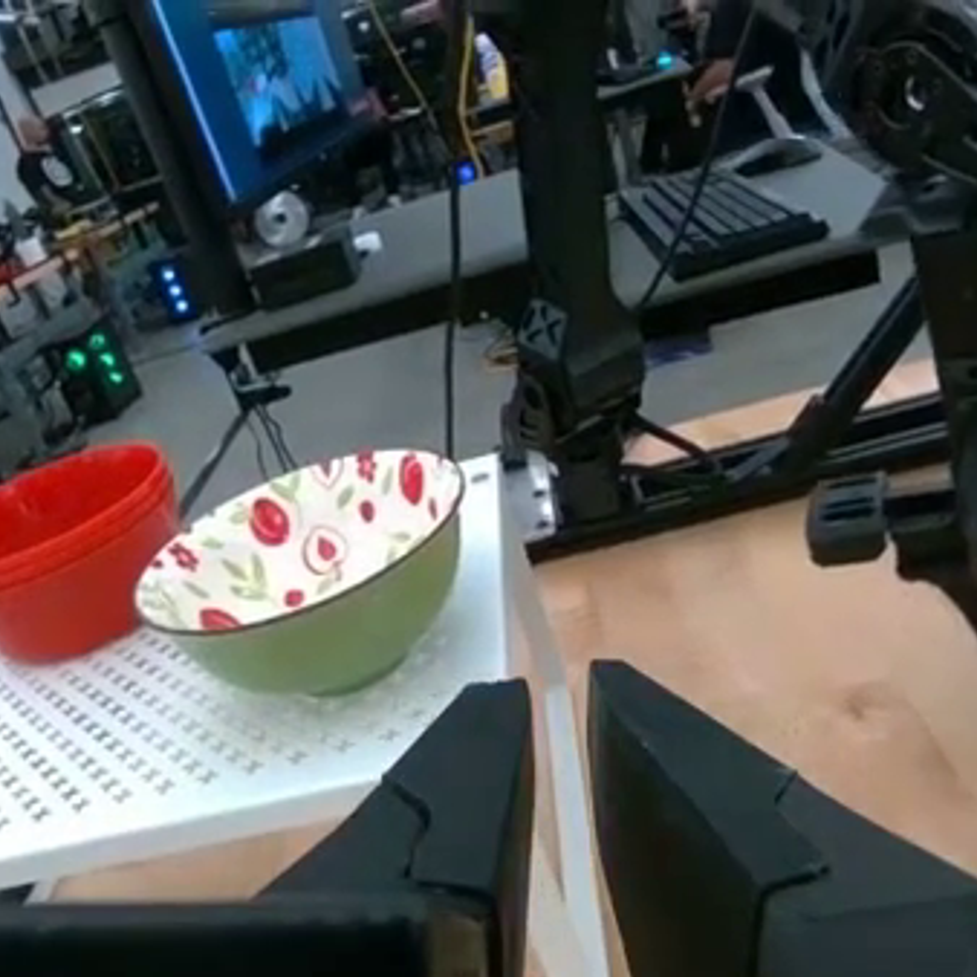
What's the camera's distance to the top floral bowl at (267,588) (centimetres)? 37.7
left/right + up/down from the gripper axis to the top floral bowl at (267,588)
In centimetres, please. 8.8 to the left, 9.5 down
